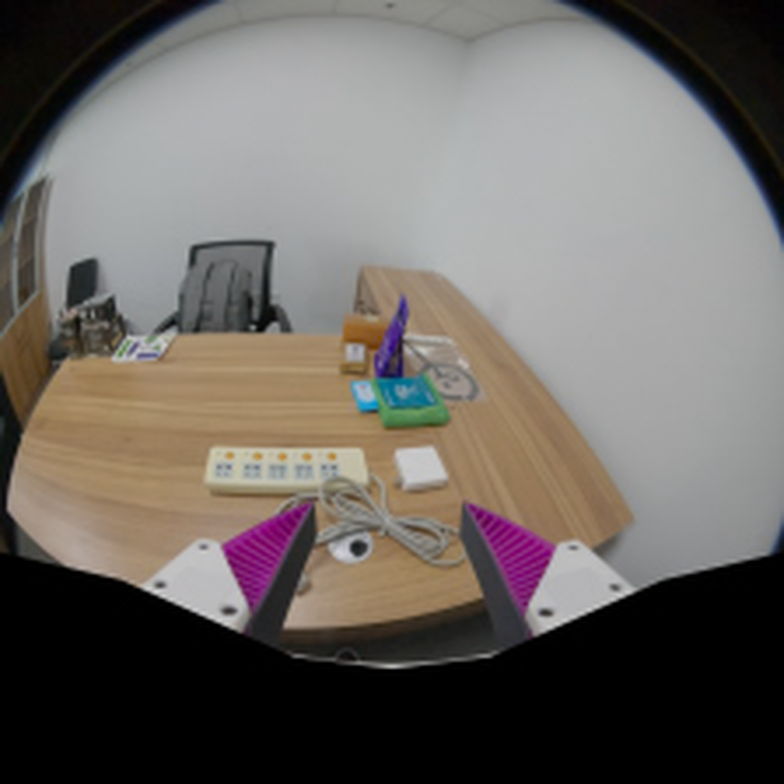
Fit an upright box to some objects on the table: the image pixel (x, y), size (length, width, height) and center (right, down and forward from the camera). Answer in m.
1. gray power cable: [344, 498]; [0.304, 0.106, 0.030]; [-0.027, 0.192, 0.437] m
2. white square box: [418, 467]; [0.079, 0.076, 0.026]; [0.048, 0.139, 0.530] m
3. green package: [435, 414]; [0.151, 0.125, 0.026]; [0.036, 0.023, 0.671] m

